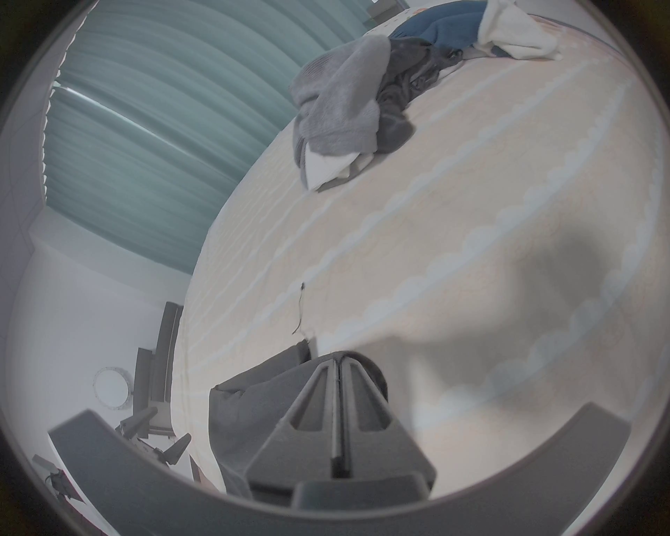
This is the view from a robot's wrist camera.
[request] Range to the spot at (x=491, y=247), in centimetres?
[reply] 9.3 centimetres.
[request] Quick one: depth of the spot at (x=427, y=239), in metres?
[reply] 0.125 metres.
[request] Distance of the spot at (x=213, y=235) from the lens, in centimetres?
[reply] 95.6 centimetres.
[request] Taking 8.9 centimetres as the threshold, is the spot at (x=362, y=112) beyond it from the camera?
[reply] Yes.
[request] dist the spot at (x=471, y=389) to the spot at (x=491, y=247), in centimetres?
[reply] 8.6 centimetres.
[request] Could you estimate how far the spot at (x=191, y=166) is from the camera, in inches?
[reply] 43.9 inches.
